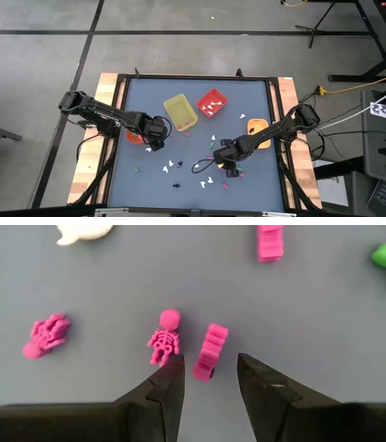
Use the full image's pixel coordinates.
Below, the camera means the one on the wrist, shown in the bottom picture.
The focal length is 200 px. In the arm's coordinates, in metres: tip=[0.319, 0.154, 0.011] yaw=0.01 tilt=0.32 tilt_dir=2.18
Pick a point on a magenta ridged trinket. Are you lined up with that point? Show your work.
Magenta ridged trinket: at (210, 351)
Going straight down, the gripper lands at: (211, 367)
Error right in the image ≈ 0.000 m
Error up in the image ≈ 0.010 m
Image right, in the arm's axes = (cos(yaw), sin(yaw)) = (cos(0.01), sin(0.01)) = (1.000, 0.010)
Image up, in the arm's axes = (-sin(yaw), cos(yaw)) = (-0.010, 1.000)
Move = error right × image right + error up × image up = 0.000 × (1.000, 0.010) + 0.010 × (-0.010, 1.000) = (0.000, 0.010) m
New position = tip + move = (0.319, 0.154) + (0.000, 0.010) = (0.319, 0.164) m
Distance to move = √(0.000² + 0.010²) = 0.010 m
Lined up (within 0.02 m)? 0.010 < 0.02, so yes
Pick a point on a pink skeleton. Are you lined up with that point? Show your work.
Pink skeleton: at (163, 339)
Going straight down, the gripper lands at: (211, 367)
Error right in the image ≈ -0.028 m
Error up in the image ≈ 0.015 m
Image right, in the arm's axes = (cos(yaw), sin(yaw)) = (cos(0.01), sin(0.01)) = (1.000, 0.010)
Image up, in the arm's axes = (-sin(yaw), cos(yaw)) = (-0.010, 1.000)
Move = error right × image right + error up × image up = -0.028 × (1.000, 0.010) + 0.015 × (-0.010, 1.000) = (-0.028, 0.015) m
New position = tip + move = (0.319, 0.154) + (-0.028, 0.015) = (0.291, 0.169) m
Distance to move = √((-0.028)² + 0.015²) = 0.032 m
Lined up (within 0.02 m)? 0.032 ≥ 0.02, so no
